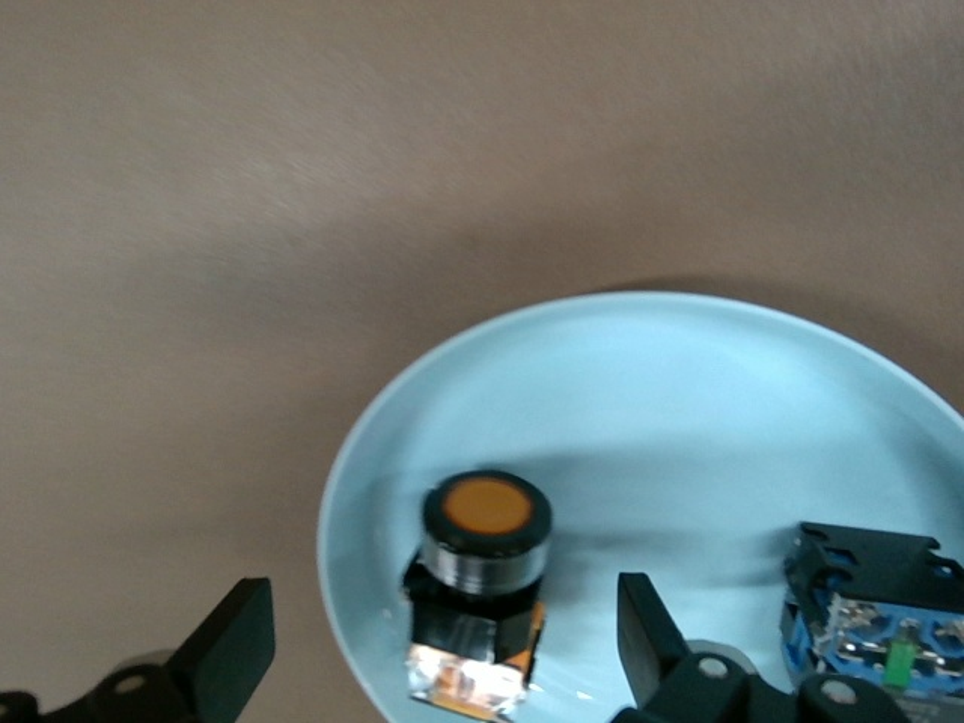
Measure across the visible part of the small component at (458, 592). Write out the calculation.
Actual span ≈ 3.7 cm
Endpoints: (403, 589), (539, 598)
Span in the image = √((539 - 403)² + (598 - 589)²) = 136 px
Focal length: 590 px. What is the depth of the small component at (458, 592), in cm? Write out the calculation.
Depth = focal length × actual span / span in the image = 590 × 3.7 / 136 = 16.1 cm
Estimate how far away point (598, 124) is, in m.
0.13
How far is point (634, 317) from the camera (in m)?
0.14
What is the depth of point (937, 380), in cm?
13.5
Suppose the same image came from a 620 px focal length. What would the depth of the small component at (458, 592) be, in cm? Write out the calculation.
Depth = focal length × actual span / span in the image = 620 × 3.7 / 136 = 16.9 cm
